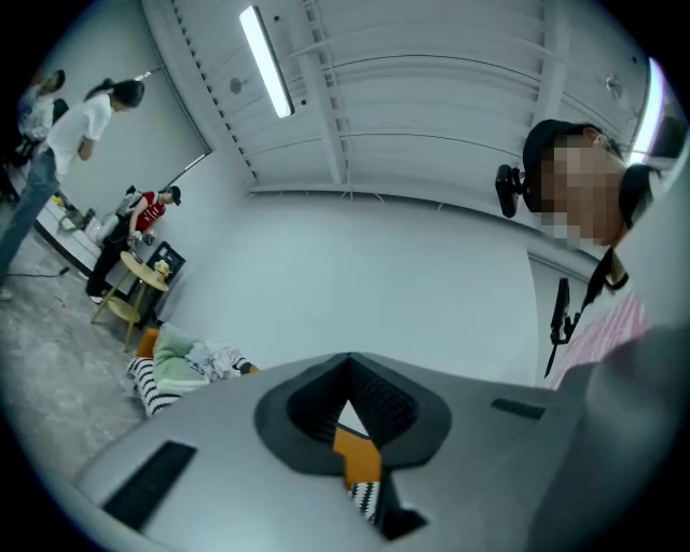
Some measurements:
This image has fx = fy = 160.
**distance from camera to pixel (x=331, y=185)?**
I'd estimate 1.68 m.

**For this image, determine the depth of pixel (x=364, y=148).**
About 1.34 m.

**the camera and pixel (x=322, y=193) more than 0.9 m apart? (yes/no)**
yes

